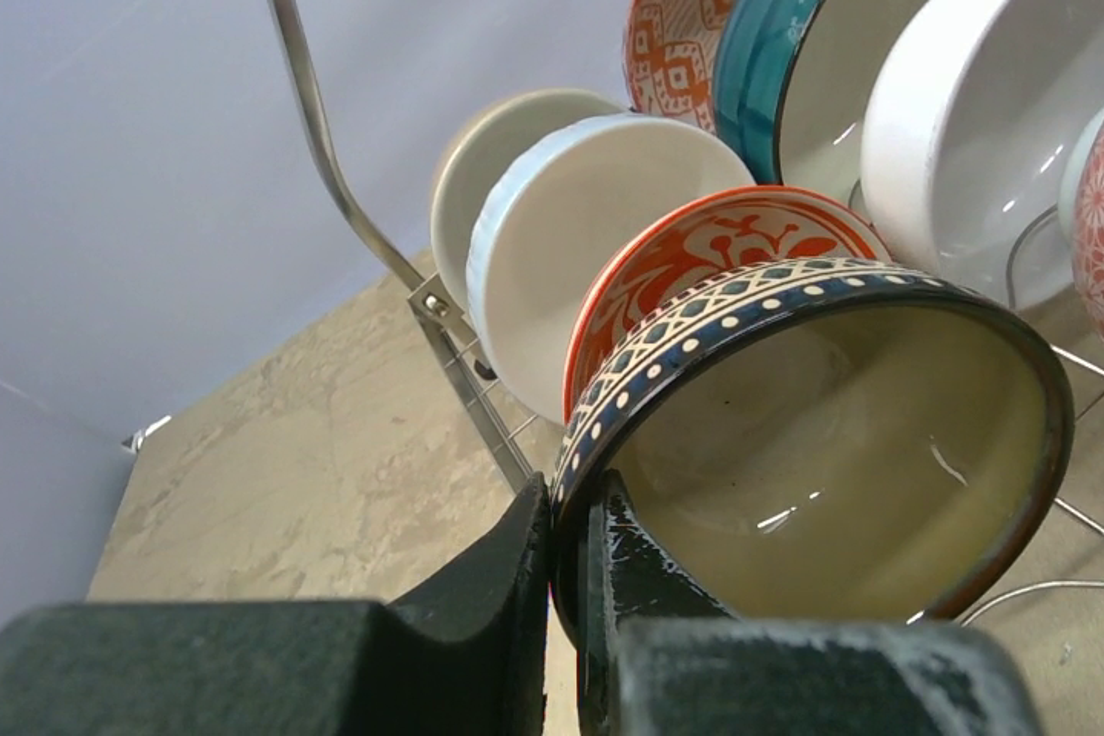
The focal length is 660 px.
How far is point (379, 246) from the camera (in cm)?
33.9
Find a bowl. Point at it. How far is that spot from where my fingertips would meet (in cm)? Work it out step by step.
Where the fingertips would meet: at (579, 486), depth ≈ 14.8 cm
Bowl: at (822, 413), depth ≈ 16.8 cm
Ahead = object depth − fingertip depth = 16.8 − 14.8 = 2.0 cm
Right of the fingertips ≈ 6.1 cm
Down from the fingertips ≈ -1.5 cm
Distance = √(ahead² + right² + down²) = √(2.0² + 6.1² + (-1.5)²) = 6.6 cm
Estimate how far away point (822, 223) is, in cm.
19.2
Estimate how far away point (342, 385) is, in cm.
48.1
